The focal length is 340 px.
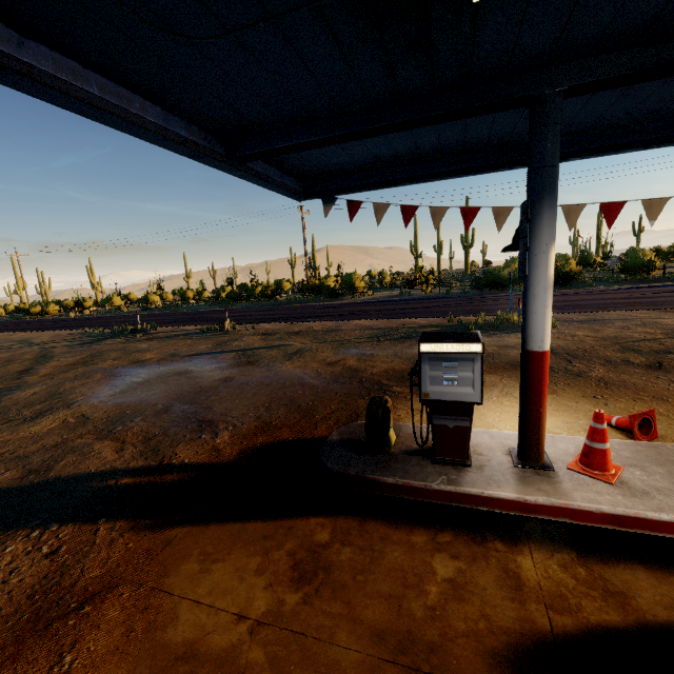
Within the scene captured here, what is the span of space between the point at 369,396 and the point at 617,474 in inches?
158

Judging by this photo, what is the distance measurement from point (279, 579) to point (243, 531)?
0.76 meters

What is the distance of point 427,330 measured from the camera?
1217 centimetres

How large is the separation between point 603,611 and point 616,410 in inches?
157

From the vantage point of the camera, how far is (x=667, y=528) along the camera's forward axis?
306cm

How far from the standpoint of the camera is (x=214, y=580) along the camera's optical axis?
116 inches

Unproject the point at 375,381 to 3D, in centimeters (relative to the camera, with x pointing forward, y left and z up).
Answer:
(762, -87, -101)

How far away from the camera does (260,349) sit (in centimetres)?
1173

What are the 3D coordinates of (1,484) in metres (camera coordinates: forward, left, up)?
(4.72, 4.70, -2.07)

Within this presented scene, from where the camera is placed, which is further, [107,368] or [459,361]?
[107,368]

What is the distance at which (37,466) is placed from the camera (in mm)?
5145

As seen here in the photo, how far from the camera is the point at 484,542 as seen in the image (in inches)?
124

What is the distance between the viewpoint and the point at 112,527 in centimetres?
375

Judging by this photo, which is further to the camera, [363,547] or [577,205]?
[577,205]

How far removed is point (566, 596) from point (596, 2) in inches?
172

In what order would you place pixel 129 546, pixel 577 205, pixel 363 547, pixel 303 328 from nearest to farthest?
pixel 363 547 → pixel 129 546 → pixel 577 205 → pixel 303 328

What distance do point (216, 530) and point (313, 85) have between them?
4.54 meters

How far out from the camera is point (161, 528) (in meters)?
3.65

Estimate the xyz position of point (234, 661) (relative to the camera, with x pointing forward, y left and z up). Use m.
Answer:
(2.32, 0.71, -2.24)

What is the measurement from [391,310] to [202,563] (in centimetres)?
1570

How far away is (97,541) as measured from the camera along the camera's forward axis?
3531 millimetres

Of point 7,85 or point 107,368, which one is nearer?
point 7,85

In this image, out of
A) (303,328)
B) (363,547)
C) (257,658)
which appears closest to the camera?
(257,658)
